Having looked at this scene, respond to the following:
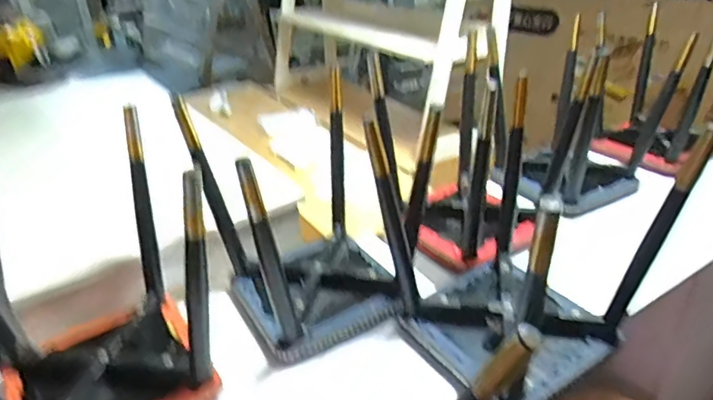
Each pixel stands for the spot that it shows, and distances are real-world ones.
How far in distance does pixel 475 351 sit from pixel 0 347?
0.791 meters

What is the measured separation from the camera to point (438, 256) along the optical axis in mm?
1144

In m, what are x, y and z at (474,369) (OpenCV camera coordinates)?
(0.198, 0.285, 0.875)

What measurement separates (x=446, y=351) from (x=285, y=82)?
1848 mm

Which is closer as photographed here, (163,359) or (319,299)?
(163,359)

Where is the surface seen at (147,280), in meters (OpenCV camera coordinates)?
(-0.398, 0.154, 0.991)

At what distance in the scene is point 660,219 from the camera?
79.0 centimetres

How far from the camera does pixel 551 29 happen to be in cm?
248.2

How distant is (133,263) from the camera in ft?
3.258

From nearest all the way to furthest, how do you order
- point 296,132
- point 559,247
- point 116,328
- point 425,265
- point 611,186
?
point 116,328 < point 425,265 < point 611,186 < point 559,247 < point 296,132

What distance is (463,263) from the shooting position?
3.599ft

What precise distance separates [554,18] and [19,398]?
2.496 meters

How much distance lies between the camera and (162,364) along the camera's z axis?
82.9 centimetres

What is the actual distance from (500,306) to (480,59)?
76.4 cm

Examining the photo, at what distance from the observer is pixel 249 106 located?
7.626 ft

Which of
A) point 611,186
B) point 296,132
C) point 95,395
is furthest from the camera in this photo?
point 296,132

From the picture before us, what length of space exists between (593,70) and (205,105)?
1652 mm

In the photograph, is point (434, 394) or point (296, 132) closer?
point (434, 394)

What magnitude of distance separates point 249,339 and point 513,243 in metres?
0.582

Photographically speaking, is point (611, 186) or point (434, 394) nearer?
point (434, 394)

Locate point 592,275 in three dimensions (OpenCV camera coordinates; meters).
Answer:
(0.731, 0.233, 1.609)

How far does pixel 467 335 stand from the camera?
90.2 cm

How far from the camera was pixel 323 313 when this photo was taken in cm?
104.9
